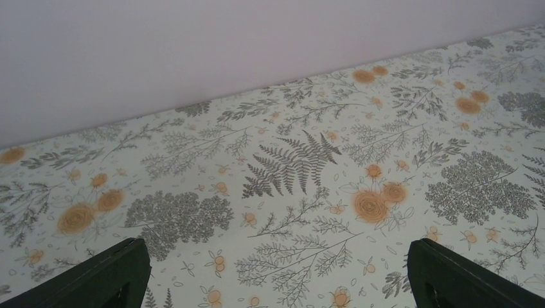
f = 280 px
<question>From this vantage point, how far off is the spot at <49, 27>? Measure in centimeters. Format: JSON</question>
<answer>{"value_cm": 31.0}</answer>
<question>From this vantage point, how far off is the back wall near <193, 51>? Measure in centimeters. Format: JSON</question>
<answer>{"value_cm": 39.7}</answer>
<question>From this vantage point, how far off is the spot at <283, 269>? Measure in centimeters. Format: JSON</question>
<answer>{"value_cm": 30.6}</answer>
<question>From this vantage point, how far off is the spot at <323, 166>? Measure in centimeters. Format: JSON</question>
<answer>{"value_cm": 38.9}</answer>
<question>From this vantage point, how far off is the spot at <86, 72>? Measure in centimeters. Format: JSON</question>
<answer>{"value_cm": 36.3}</answer>
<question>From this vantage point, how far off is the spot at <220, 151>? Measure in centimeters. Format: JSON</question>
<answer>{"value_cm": 40.2}</answer>
